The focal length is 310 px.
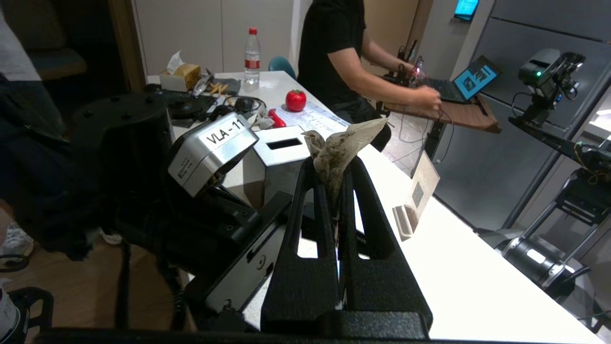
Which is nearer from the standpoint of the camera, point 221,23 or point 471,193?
point 471,193

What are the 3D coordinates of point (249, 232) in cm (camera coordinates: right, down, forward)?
(-3.9, 4.1, 21.3)

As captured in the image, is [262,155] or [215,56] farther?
[215,56]

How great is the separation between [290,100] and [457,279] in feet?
2.56

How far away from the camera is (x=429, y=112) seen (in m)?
1.32

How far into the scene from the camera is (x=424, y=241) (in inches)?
25.64

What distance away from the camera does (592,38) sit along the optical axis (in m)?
1.22

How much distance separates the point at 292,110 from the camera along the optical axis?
3.682 ft

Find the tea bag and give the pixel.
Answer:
(340, 145)

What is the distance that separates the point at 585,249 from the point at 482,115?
615mm

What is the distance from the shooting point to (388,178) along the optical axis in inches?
32.84

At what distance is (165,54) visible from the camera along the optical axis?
225.6 centimetres

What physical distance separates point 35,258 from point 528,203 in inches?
93.85

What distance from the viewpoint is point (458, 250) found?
0.63 meters

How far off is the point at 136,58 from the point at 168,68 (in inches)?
54.57

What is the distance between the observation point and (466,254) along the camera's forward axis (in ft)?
2.05

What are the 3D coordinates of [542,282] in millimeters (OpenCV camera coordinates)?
(850, 392, 1097)

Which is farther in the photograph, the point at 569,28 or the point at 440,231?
the point at 569,28
